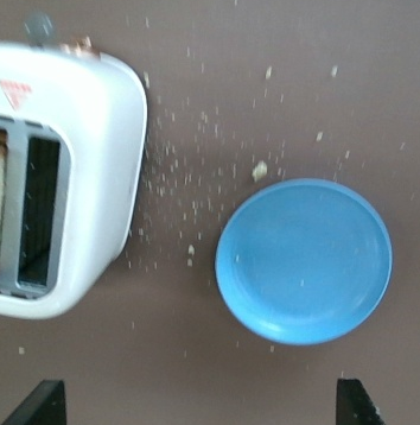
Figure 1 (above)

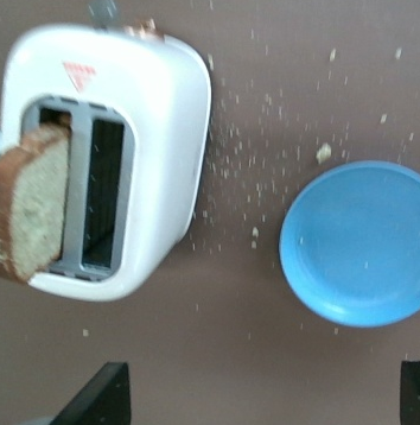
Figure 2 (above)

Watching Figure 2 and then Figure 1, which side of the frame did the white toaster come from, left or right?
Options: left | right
right
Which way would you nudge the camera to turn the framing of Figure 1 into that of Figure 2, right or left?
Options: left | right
left
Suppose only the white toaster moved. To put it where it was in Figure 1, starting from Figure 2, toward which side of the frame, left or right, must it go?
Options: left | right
left
